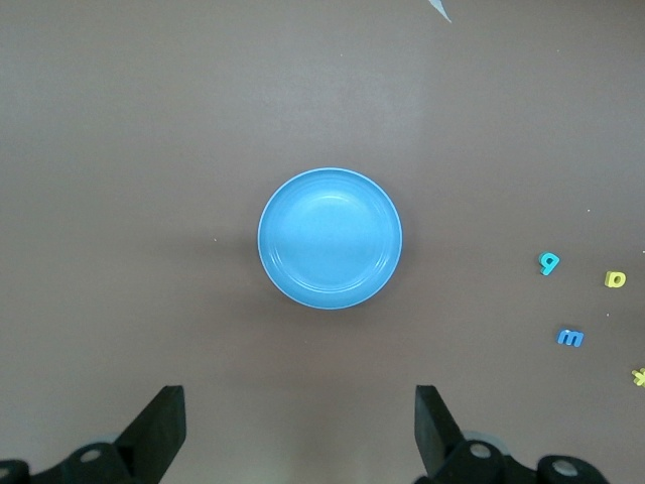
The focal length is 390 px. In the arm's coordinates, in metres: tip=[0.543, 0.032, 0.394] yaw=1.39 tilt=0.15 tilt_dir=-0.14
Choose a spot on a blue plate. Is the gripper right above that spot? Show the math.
Blue plate: at (330, 234)
Spot straight below the gripper: (316, 224)
Error right in the picture ≈ 0.019 m
Error up in the picture ≈ -0.016 m
Picture right, in the arm's axes = (cos(yaw), sin(yaw)) = (cos(1.39), sin(1.39)) = (0.180, 0.984)
Picture up, in the arm's axes = (-sin(yaw), cos(yaw)) = (-0.984, 0.180)
Move = error right · picture right + error up · picture up = 0.019 · (0.180, 0.984) + (-0.016) · (-0.984, 0.180) = (0.019, 0.016) m
Target = tip + move = (0.543, 0.032) + (0.019, 0.016) = (0.562, 0.048) m
Length of the move = √(0.019² + 0.016²) = 0.025 m
Lined up (within 0.02 m)? 0.025 ≥ 0.02, so no
